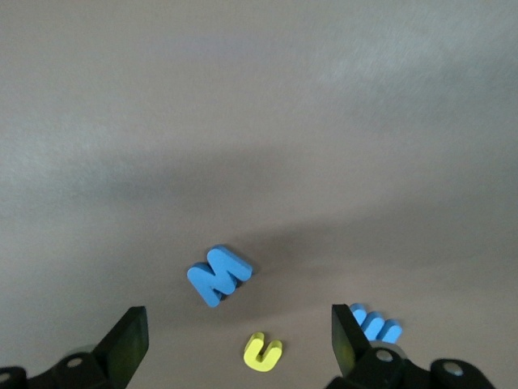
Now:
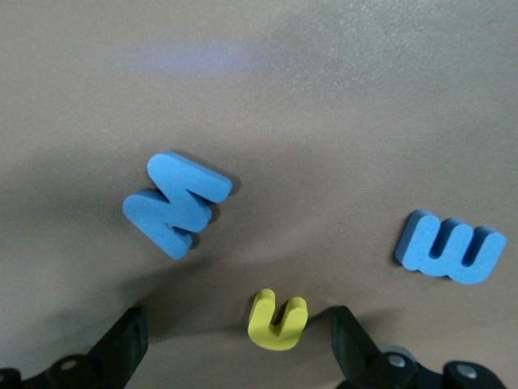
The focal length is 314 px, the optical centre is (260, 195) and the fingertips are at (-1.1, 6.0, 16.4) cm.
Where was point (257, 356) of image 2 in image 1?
[246, 373]
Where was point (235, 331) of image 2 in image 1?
[235, 355]
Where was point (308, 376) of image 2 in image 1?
out of view
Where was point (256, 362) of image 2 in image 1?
[244, 376]
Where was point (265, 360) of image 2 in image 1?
[250, 377]
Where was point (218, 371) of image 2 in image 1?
[219, 378]
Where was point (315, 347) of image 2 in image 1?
[283, 373]
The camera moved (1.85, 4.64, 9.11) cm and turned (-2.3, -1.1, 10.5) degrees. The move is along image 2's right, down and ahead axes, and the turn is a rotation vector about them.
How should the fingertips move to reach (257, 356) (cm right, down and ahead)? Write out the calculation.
Match in image 1: (246, 373)
Lens distortion: small
Without the rotation = (246, 373) rotated by (2.3, 1.1, -10.5) degrees = (283, 356)
Parallax in x = 283 - 257 = 26 px
Pixels from centre = 283 - 260 = 23 px
Depth = (focal length * move right - pixels from centre * move ahead) / parallax = (314 * 1.85 - 23 * 9.11) / 26 = (580.9 - 209.53) / 26 = 371.37 / 26 = 14.3 cm
Right of the camera = (x - centre x) * depth / focal length = (257 - 260) * 14.3 / 314 = -0.1 cm
Down from the camera = (y - centre y) * depth / focal length = (356 - 195) * 14.3 / 314 = 7.3 cm
From the fingertips = (right, down, depth) - fingertips = (-0.1, 7.3, 14.3) - (-1.1, 6.0, 16.4) = (1.0, 1.3, -2.1) cm
Would the fingertips close on that exact spot? maybe
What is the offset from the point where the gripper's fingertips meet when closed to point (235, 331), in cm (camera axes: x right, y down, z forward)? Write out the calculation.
Match in image 1: (235, 355)
Lens distortion: small
Without the rotation = (235, 355) rotated by (2.3, 1.1, -10.5) degrees = (269, 341)
Parallax in x = 269 - 235 = 34 px
Pixels from centre = 269 - 260 = 9 px
Depth = (focal length * move right - pixels from centre * move ahead) / parallax = (314 * 1.85 - 9 * 9.11) / 34 = (580.9 - 81.99) / 34 = 498.91 / 34 = 14.7 cm
Right of the camera = (x - centre x) * depth / focal length = (235 - 260) * 14.7 / 314 = -1.2 cm
Down from the camera = (y - centre y) * depth / focal length = (331 - 195) * 14.7 / 314 = 6.4 cm
From the fingertips = (right, down, depth) - fingertips = (-1.2, 6.4, 14.7) - (-1.1, 6.0, 16.4) = (-0.1, 0.4, -1.7) cm
Would the fingertips close on that exact spot? yes
